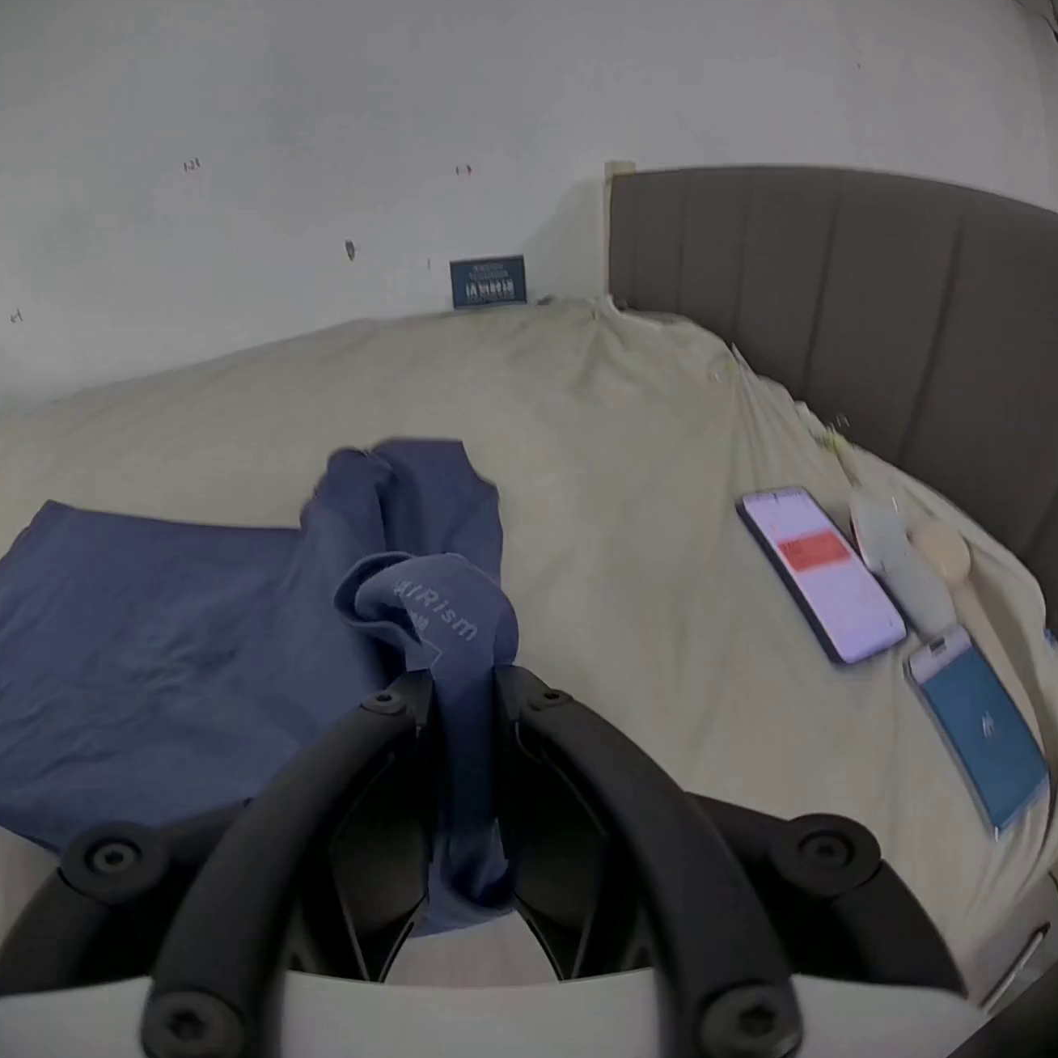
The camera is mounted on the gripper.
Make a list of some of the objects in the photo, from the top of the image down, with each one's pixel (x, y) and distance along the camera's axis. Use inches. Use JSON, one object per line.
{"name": "dark blue box", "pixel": [498, 280], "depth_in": 40.5}
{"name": "smartphone", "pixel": [854, 619], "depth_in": 9.1}

